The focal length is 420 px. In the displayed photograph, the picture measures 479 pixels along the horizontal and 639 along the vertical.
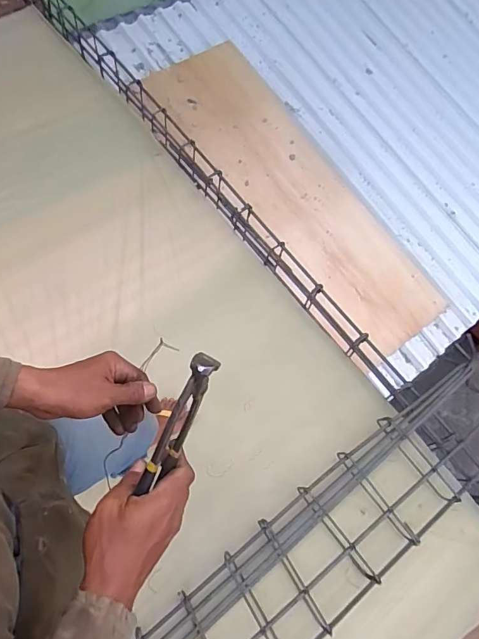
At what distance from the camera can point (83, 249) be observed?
1.631m

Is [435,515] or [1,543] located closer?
[1,543]

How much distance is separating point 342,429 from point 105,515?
1106 millimetres

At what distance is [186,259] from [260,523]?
3.131 feet

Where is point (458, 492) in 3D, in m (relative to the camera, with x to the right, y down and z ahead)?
(0.674, 0.529, 1.373)

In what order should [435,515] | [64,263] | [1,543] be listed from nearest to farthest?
[1,543]
[435,515]
[64,263]

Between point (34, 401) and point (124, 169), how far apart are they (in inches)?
63.48

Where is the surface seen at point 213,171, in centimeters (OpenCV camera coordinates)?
(-11.0, -62.7, 174.5)

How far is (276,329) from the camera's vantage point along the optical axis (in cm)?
157.9

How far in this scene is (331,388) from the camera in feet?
4.787

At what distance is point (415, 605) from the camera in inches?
50.26

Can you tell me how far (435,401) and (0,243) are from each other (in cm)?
166.6

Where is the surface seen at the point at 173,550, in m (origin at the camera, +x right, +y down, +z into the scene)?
(-0.188, 0.649, 1.224)

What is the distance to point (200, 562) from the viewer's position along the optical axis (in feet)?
3.954

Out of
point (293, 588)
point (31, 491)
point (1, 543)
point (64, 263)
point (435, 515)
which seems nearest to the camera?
point (1, 543)

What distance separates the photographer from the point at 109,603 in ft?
1.127

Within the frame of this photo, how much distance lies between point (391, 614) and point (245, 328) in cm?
95.9

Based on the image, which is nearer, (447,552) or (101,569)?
(101,569)

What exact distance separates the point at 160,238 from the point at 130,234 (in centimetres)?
12.3

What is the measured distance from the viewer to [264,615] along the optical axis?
118.3cm

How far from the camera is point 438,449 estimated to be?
1411 millimetres

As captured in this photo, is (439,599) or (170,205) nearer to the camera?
(439,599)

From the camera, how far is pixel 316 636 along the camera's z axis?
1189 mm
